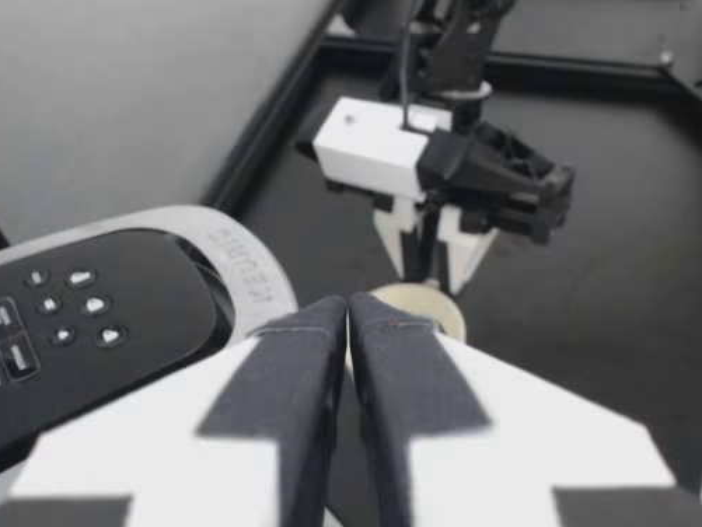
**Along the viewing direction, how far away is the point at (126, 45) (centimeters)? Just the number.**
58.6

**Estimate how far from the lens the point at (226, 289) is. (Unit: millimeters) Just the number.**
307

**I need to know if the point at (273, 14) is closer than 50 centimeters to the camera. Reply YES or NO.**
NO

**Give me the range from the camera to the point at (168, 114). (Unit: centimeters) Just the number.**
64.0

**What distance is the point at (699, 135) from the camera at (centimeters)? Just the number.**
67.2

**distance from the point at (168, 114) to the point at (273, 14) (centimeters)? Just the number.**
15.7

